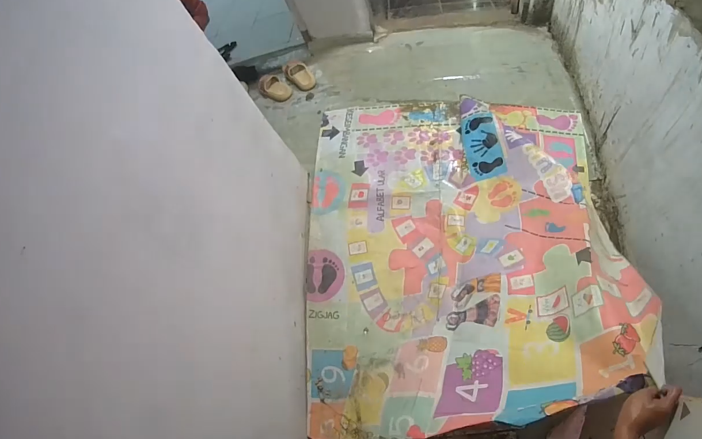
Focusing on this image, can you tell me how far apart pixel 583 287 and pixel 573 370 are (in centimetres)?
22.3

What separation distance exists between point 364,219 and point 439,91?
29.25 inches

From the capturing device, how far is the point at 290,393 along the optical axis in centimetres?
108.8

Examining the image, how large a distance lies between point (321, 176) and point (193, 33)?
0.88m

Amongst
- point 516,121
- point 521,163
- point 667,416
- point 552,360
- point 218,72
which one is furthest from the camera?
point 516,121

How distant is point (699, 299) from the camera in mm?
587

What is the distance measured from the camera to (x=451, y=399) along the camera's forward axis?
2.659 feet

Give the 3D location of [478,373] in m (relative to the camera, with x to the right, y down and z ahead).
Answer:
(0.324, 0.404, 0.825)

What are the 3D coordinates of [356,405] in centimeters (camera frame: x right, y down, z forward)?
(-0.1, 58.1, 101.6)

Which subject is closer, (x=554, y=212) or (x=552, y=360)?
(x=552, y=360)

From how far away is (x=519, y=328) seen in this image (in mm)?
841

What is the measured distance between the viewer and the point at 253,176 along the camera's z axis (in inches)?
44.27

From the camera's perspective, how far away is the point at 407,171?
1.47m

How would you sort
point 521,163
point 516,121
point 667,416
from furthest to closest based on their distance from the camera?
point 516,121 > point 521,163 > point 667,416

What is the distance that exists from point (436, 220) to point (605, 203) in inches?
28.04

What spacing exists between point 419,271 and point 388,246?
178mm

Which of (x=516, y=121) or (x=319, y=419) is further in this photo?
(x=516, y=121)

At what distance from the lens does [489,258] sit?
1102 millimetres

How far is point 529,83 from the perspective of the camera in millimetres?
1505

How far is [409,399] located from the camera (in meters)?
0.88

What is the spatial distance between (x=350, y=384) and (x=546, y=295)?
0.72 metres

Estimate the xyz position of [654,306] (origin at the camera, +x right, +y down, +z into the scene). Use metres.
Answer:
(0.704, 0.195, 0.590)

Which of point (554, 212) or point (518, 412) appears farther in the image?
point (554, 212)
